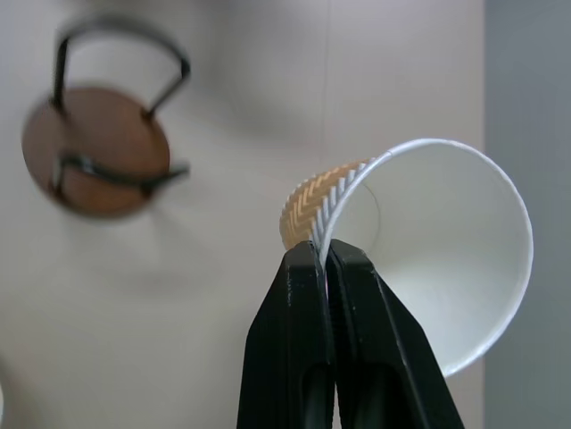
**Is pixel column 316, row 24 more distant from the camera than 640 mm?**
No.

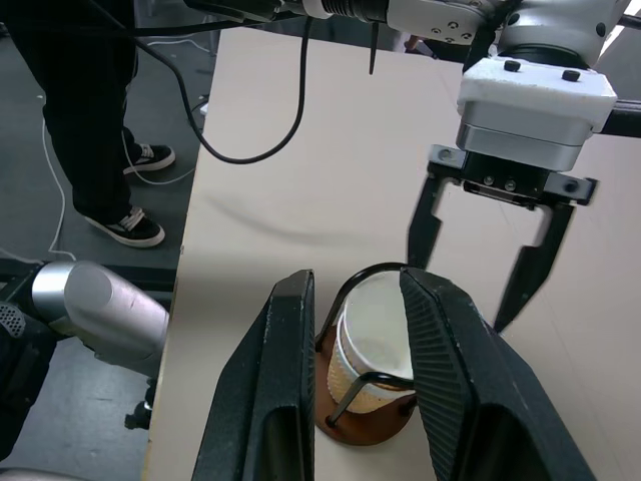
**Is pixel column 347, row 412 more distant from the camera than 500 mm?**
No.

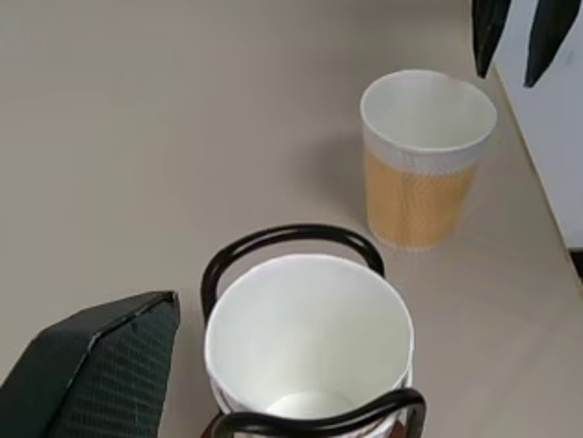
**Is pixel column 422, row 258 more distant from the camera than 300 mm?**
Yes.

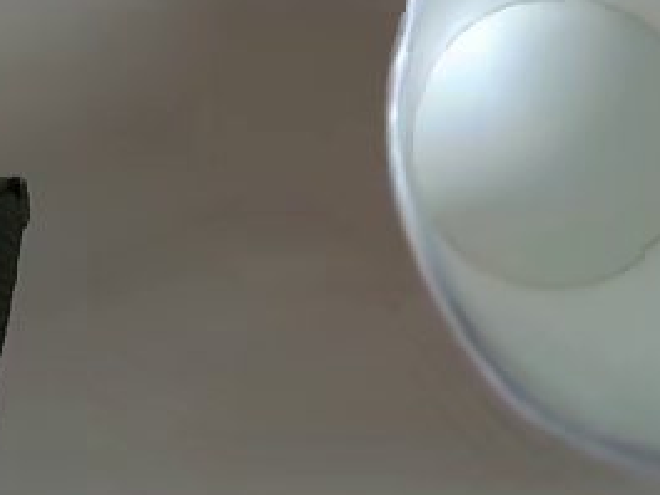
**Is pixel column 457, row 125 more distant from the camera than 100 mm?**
Yes.

